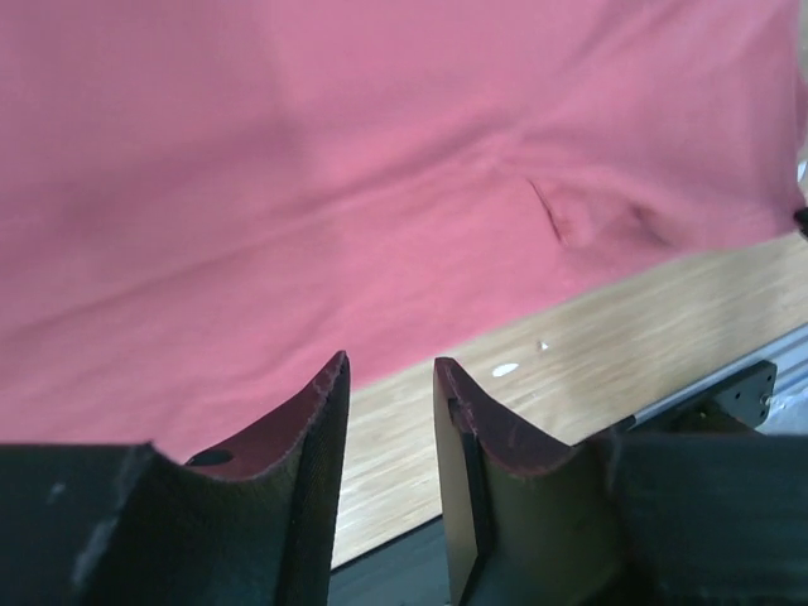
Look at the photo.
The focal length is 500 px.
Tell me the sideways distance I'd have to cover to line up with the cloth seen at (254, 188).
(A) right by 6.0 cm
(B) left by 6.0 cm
(B) left by 6.0 cm
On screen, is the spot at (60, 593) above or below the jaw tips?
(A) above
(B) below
(B) below
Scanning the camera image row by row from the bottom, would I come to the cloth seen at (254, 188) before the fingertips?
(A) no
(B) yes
(A) no
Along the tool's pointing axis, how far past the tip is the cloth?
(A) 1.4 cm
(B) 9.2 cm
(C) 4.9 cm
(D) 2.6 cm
(B) 9.2 cm
